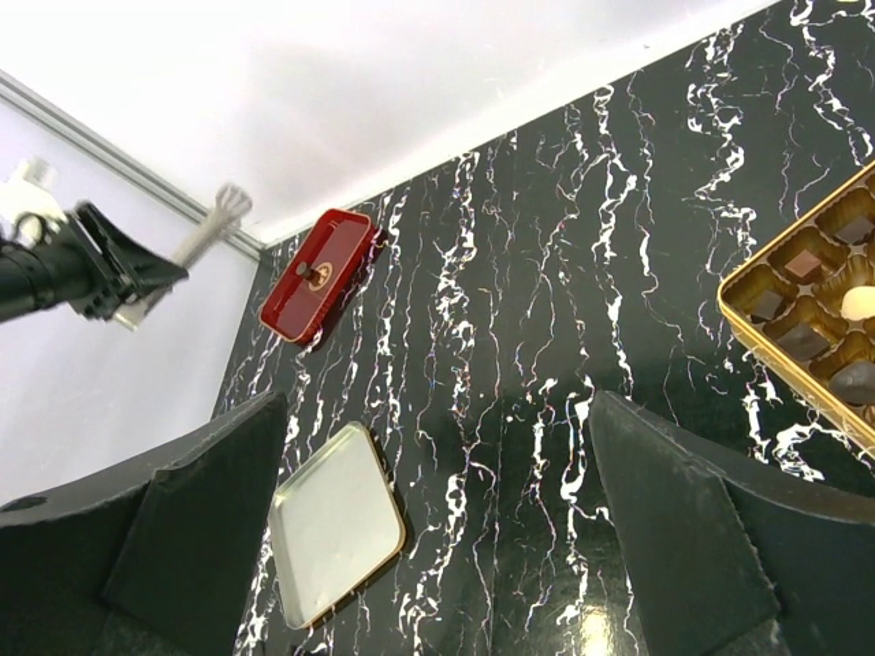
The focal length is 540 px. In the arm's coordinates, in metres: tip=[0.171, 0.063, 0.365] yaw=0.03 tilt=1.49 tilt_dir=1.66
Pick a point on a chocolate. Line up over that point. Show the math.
Chocolate: at (803, 342)
Going straight down, the gripper lands at: (730, 581)
Gap right in the picture: about 0.102 m
Gap up in the picture: about 0.149 m
Picture right, in the arm's axes = (cos(yaw), sin(yaw)) = (cos(0.03), sin(0.03)) = (1.000, 0.030)
Picture up, in the arm's axes = (-sin(yaw), cos(yaw)) = (-0.030, 1.000)
Move = gap right * picture right + gap up * picture up = 0.102 * (1.000, 0.030) + 0.149 * (-0.030, 1.000) = (0.098, 0.152) m
Goal = tip + move = (0.171, 0.063) + (0.098, 0.152) = (0.269, 0.215) m
Length of the move = sqrt(0.098^2 + 0.152^2) = 0.181 m
Lined up to begin with (within 0.02 m)? 0.181 >= 0.02, so no
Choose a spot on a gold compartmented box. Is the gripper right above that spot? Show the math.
Gold compartmented box: at (782, 299)
Going straight down, the gripper lands at: (730, 581)
Gap right in the picture: about 0.102 m
Gap up in the picture: about 0.192 m
Picture right, in the arm's axes = (cos(yaw), sin(yaw)) = (cos(0.03), sin(0.03)) = (1.000, 0.030)
Picture up, in the arm's axes = (-sin(yaw), cos(yaw)) = (-0.030, 1.000)
Move = gap right * picture right + gap up * picture up = 0.102 * (1.000, 0.030) + 0.192 * (-0.030, 1.000) = (0.096, 0.195) m
Goal = tip + move = (0.171, 0.063) + (0.096, 0.195) = (0.267, 0.258) m
Length of the move = sqrt(0.096^2 + 0.195^2) = 0.217 m
Lined up (within 0.02 m)? 0.217 >= 0.02, so no
